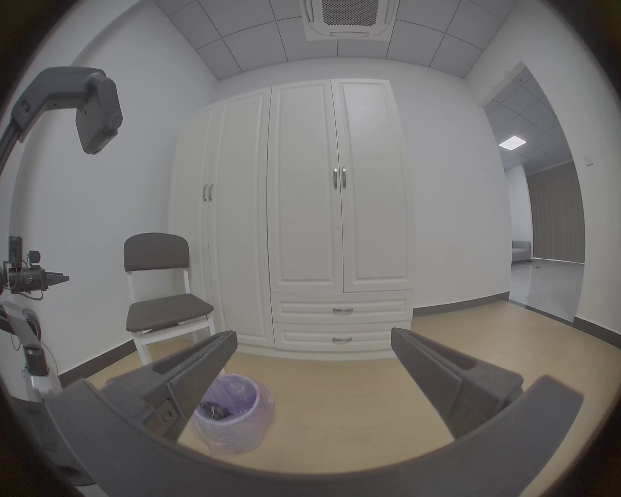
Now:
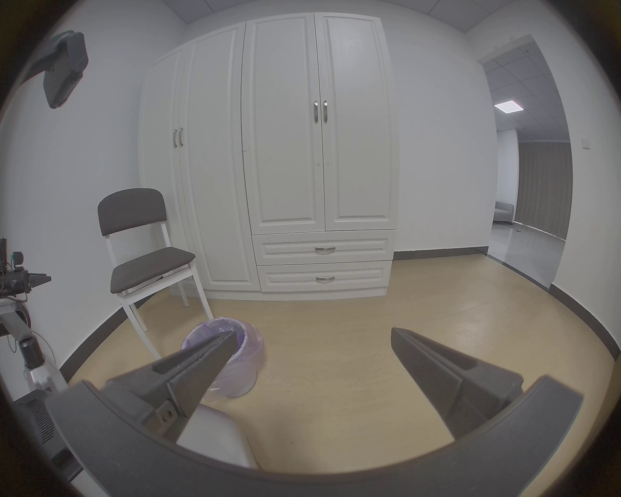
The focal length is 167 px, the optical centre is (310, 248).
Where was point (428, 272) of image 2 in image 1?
[449, 328]
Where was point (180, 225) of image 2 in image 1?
[201, 275]
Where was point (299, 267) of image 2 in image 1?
[316, 327]
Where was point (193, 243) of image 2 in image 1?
[212, 294]
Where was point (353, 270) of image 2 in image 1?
[371, 331]
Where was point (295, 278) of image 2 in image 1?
[311, 338]
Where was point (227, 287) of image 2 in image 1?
[241, 340]
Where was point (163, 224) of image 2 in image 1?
[185, 271]
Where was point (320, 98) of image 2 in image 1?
[338, 164]
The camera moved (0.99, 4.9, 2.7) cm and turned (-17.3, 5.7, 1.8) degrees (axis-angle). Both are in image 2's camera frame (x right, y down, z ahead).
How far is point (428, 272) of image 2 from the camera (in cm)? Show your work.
Match in image 1: (449, 328)
Lens distortion: too large to triangulate
Estimated depth ≈ 125.1 cm
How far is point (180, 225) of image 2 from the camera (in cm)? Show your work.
Match in image 1: (201, 275)
Lens distortion: too large to triangulate
Estimated depth ≈ 86.3 cm
